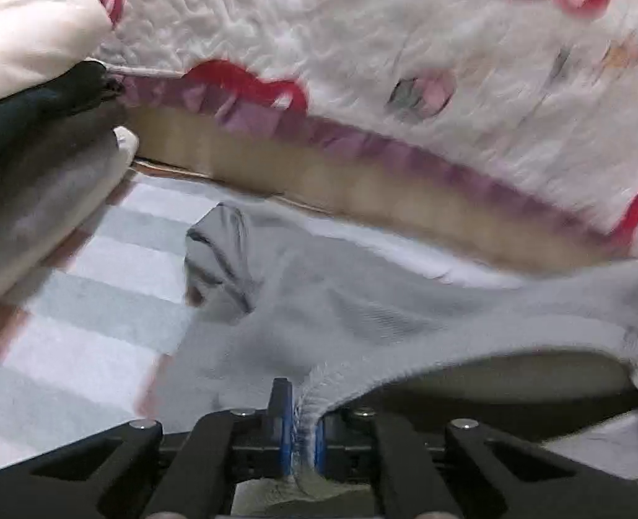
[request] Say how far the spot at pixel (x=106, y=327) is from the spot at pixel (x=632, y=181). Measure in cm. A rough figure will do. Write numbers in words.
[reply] Sixty-eight centimetres.
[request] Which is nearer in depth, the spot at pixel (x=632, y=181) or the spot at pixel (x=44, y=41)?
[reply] The spot at pixel (x=44, y=41).
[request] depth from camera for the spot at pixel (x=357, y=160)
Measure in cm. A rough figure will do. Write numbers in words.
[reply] Sixty centimetres.
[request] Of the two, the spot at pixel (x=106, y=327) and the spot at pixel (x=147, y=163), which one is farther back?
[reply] The spot at pixel (x=147, y=163).
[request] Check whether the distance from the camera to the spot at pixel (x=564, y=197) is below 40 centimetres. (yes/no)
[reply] No.
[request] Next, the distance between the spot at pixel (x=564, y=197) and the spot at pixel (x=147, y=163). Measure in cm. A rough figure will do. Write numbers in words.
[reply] Fifty-nine centimetres.
